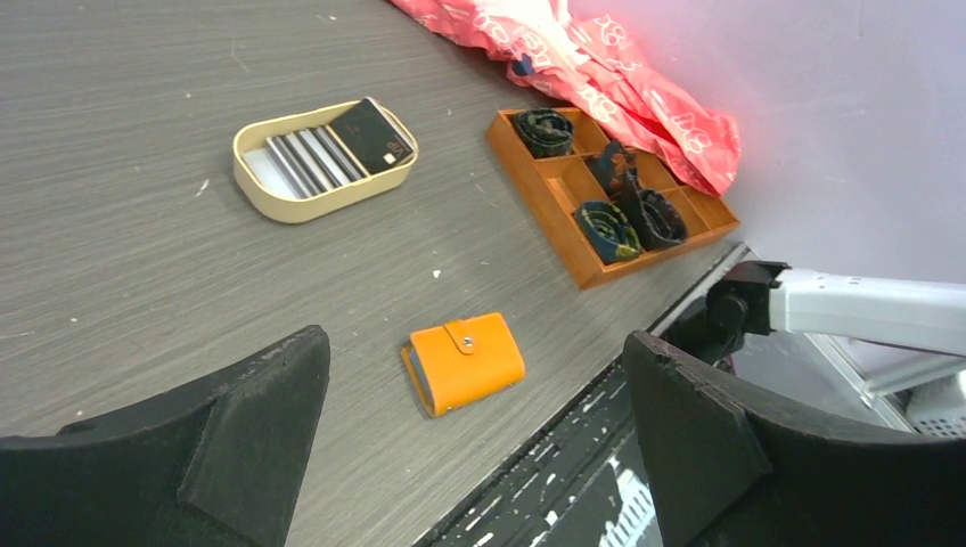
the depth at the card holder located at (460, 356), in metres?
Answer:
Looks like 0.46 m.
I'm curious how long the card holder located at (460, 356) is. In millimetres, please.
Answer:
109 mm.
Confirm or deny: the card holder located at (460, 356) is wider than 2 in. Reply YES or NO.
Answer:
YES
